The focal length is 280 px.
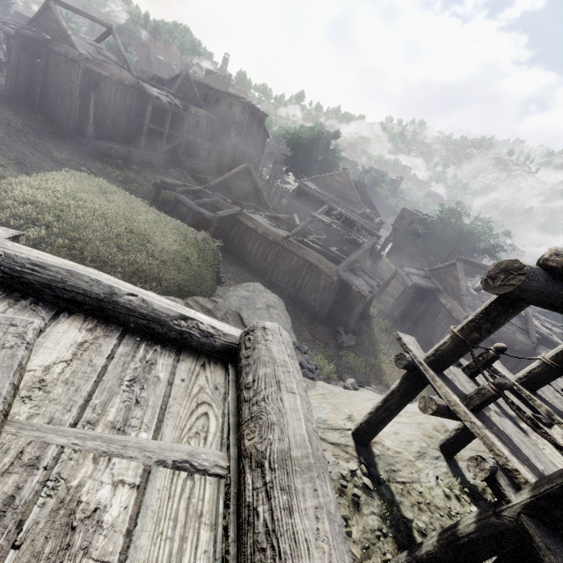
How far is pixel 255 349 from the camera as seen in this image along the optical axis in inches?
86.1

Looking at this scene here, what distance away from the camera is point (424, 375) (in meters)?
4.95

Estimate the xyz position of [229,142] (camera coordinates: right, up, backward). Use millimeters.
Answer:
(-7315, 19365, -39344)

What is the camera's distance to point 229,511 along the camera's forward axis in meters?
1.48

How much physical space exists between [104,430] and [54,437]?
211mm

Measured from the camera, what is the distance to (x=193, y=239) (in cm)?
1391

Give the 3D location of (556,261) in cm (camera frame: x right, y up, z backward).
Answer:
(376, 27, -385)

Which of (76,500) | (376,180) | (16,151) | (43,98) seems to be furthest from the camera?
(376,180)

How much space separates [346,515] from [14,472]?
5.34 meters

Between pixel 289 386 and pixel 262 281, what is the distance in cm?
1888

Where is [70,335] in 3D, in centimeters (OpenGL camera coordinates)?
(-137, -35, -184)

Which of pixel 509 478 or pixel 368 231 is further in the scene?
pixel 368 231

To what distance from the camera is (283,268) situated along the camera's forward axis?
20609 mm

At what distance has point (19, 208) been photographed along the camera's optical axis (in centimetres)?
1009

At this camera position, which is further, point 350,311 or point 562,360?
point 350,311

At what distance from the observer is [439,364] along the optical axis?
5.04m

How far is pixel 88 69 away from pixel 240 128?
1974 centimetres

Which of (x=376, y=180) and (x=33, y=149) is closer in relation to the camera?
(x=33, y=149)

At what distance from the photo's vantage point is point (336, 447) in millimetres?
6148

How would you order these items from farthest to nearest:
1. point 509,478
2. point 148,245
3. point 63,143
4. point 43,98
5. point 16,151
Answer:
point 43,98, point 63,143, point 16,151, point 148,245, point 509,478

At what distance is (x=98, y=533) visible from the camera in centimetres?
120

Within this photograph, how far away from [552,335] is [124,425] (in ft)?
102

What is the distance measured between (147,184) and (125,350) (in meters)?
28.6
